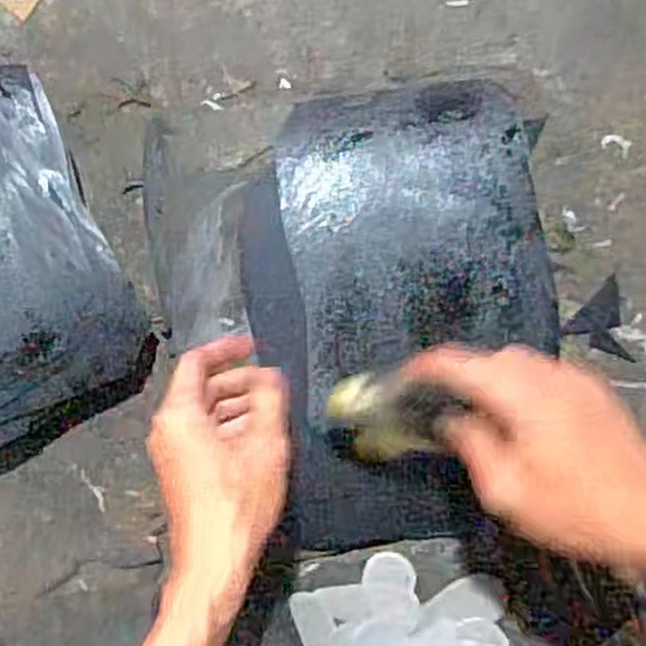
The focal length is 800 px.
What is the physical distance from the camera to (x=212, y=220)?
574 mm

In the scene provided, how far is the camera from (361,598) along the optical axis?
0.56 m

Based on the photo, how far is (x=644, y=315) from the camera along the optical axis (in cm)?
61.7

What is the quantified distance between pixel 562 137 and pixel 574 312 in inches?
5.12

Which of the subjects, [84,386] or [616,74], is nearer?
[84,386]

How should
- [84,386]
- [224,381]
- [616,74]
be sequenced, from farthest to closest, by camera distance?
[616,74]
[84,386]
[224,381]

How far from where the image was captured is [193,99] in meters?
0.60

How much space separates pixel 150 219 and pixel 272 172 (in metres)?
0.10

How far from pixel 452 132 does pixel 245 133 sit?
0.15 meters

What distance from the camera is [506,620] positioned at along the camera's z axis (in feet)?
1.86

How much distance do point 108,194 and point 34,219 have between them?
67mm

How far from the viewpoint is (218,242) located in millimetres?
575

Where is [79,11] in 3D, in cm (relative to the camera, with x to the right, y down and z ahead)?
(-19.2, -24.4, 59.2)

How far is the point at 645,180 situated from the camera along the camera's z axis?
62.7cm

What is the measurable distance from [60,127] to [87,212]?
7.1cm

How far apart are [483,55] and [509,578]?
378mm

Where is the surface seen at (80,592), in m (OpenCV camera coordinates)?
(-0.180, 0.197, 0.566)

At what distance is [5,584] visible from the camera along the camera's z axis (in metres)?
0.56

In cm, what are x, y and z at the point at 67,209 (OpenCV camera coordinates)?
(-18.3, -8.1, 54.1)

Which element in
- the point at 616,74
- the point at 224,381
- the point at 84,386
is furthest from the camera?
the point at 616,74

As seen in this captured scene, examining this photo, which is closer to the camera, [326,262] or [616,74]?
[326,262]

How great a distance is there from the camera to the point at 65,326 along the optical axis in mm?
544
